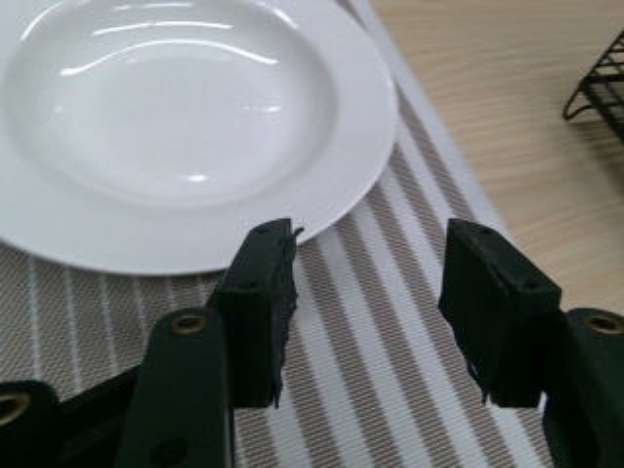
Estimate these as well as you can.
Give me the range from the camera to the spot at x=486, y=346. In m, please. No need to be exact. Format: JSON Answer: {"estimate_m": 0.08}
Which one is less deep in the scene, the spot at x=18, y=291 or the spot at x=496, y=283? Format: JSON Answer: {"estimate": "spot at x=496, y=283"}
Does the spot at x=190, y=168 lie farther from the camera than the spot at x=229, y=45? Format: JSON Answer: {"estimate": false}
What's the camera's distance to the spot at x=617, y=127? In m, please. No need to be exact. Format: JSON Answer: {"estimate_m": 0.24}
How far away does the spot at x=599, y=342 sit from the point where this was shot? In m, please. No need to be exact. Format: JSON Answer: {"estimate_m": 0.06}
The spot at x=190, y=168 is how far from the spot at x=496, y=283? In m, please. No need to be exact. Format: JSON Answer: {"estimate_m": 0.16}
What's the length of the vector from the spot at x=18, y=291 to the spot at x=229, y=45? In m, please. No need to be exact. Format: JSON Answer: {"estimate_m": 0.17}
